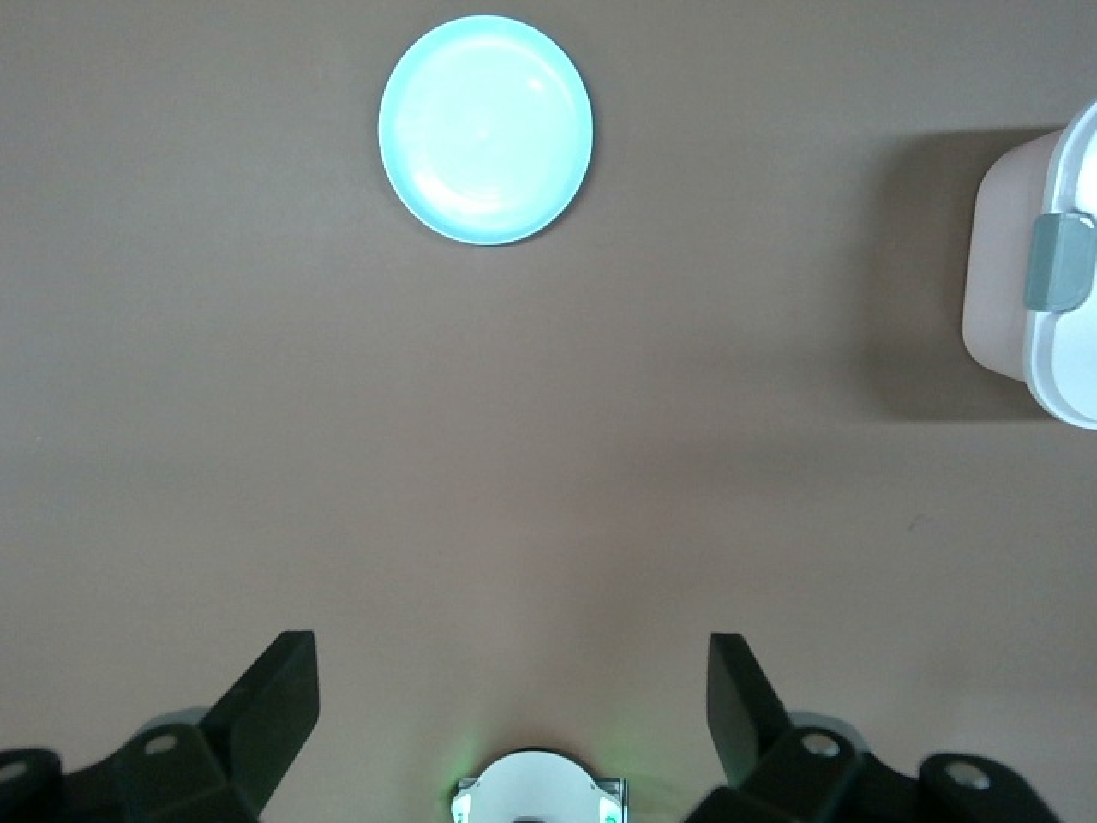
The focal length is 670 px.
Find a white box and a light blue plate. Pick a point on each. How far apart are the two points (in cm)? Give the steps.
White box: at (1049, 258), depth: about 44.5 cm
Light blue plate: at (489, 129), depth: about 57.8 cm
Gap across the image: about 41.7 cm
Depth gap = 57.8 - 44.5 = 13.3 cm
Total distance = sqrt(gap across the image^2 + depth gap^2) = sqrt(41.7^2 + 13.3^2) = 43.8 cm
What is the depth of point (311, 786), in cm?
75.1
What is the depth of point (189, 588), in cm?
69.8
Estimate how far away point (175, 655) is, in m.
0.717
